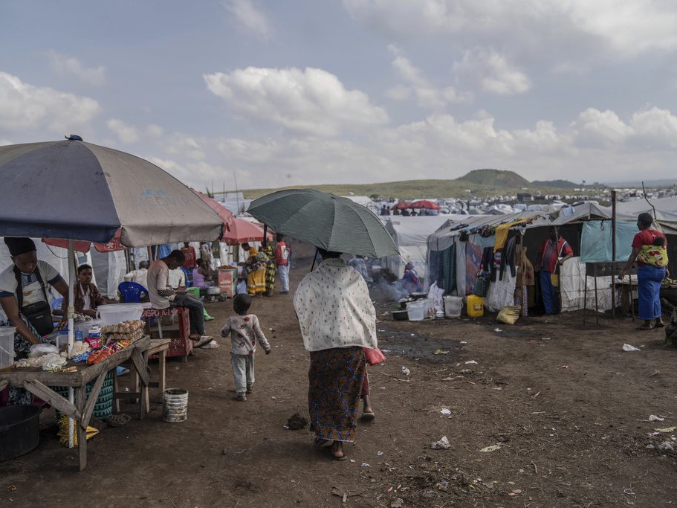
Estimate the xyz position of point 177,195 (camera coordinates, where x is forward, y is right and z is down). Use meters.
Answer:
(4.72, -1.50, -0.54)

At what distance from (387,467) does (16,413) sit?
3.44 metres

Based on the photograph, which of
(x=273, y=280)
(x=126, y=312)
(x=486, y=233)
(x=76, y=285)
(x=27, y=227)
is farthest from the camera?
(x=273, y=280)

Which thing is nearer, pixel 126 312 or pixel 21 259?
pixel 21 259

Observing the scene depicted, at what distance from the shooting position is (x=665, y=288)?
36.1ft

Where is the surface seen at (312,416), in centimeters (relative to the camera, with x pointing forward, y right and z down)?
(470, -24, 151)

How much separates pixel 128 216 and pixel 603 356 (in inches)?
289

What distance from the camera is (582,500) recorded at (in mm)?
3788

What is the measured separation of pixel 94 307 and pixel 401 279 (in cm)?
1308

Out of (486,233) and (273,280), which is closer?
(486,233)

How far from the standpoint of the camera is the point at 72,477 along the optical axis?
13.5 ft

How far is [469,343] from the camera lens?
9.85 m

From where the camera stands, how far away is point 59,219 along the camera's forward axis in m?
3.68

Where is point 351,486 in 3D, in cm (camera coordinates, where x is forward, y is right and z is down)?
(417, 11, 193)

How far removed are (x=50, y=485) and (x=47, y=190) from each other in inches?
90.2

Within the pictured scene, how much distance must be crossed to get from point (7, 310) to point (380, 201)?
34601 mm

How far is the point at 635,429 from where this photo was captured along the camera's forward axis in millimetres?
5002

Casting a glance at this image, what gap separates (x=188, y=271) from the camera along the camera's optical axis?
17.1 m

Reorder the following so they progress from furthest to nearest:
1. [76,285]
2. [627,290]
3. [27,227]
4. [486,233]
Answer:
[486,233] > [627,290] > [76,285] > [27,227]

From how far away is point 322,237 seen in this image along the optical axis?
4.28m

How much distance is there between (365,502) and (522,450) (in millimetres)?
1759

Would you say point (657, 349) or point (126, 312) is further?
point (657, 349)

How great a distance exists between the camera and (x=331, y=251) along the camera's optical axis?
165 inches
